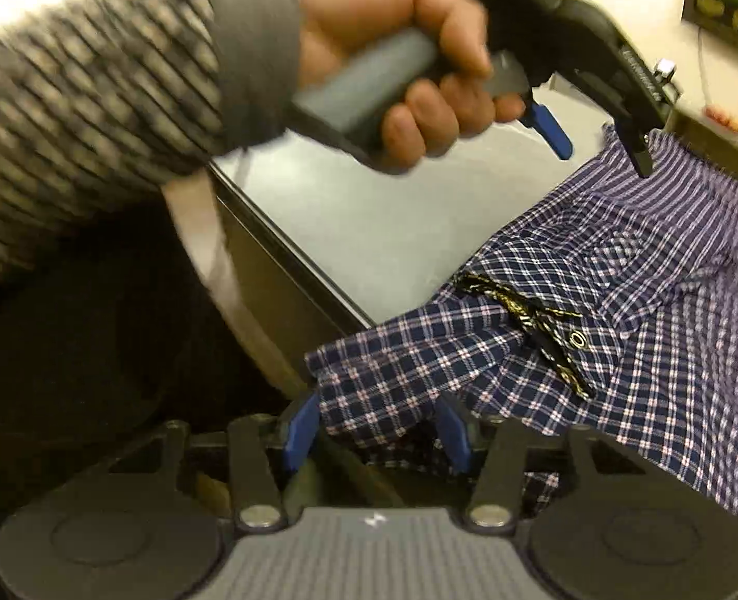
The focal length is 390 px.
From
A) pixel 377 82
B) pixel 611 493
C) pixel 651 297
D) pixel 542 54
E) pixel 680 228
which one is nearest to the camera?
pixel 611 493

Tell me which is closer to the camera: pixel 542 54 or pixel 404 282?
pixel 542 54

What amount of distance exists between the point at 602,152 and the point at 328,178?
1.105 feet

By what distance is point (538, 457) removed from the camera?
7.4 cm

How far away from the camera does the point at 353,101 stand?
133 millimetres

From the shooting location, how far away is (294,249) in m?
0.255

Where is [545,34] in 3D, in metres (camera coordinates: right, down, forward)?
(0.089, -0.137, 0.149)

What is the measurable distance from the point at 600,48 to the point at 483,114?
80 mm

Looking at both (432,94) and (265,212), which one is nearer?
(432,94)

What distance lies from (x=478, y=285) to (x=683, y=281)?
189 mm

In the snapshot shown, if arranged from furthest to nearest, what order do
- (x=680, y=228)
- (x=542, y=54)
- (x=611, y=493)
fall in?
(x=680, y=228) → (x=542, y=54) → (x=611, y=493)

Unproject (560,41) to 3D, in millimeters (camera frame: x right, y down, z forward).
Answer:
(97, -135, 149)

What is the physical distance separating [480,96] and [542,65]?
2.61 inches

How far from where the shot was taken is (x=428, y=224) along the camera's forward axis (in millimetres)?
268

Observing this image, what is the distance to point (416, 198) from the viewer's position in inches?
11.51

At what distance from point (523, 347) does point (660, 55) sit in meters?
2.073

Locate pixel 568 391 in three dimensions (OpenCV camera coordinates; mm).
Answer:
(104, 47, 179)

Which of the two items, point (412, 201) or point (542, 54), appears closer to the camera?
point (542, 54)

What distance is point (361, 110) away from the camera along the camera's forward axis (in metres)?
0.135

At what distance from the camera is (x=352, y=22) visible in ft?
0.417

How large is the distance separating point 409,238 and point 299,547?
22.5cm

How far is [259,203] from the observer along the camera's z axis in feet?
0.951

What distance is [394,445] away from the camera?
16.7 centimetres
